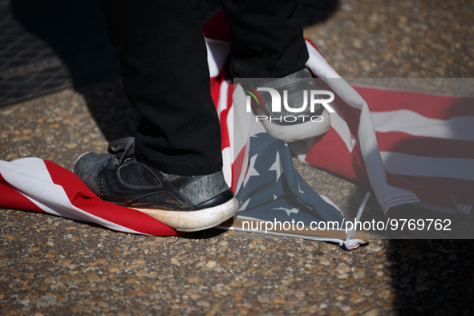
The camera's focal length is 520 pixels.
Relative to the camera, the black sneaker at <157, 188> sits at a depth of 85.2 centimetres.
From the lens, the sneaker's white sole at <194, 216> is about 84.1 centimetres away.
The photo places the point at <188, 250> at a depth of 85.5 centimetres.
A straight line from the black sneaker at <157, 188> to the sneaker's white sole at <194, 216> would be 7.7 centimetres long.
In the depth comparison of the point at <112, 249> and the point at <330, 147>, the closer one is the point at <112, 249>.
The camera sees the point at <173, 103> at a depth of 76.2 centimetres.
